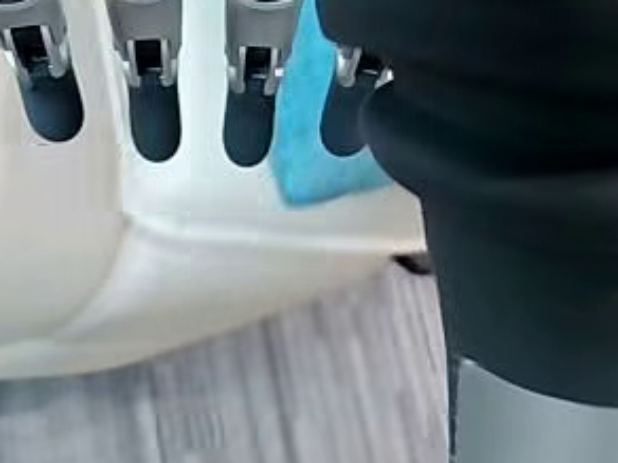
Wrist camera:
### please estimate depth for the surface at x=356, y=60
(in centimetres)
15.4 centimetres

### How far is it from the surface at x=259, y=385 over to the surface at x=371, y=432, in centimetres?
27.1 centimetres

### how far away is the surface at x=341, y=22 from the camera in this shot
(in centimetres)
6.9 centimetres

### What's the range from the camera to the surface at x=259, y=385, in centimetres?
91.9 centimetres

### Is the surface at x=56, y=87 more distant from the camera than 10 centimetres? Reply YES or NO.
YES

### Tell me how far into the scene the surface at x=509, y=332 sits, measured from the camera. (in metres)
0.063 metres

